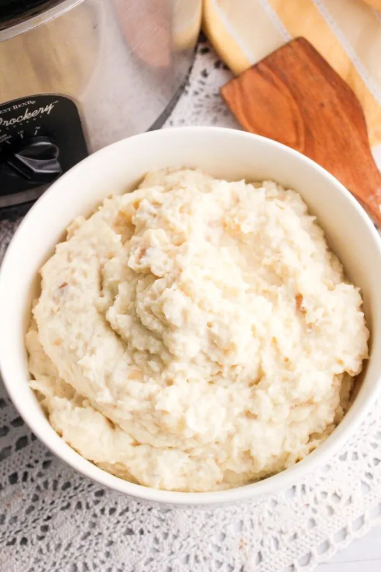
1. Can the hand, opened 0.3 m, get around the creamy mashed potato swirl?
Yes
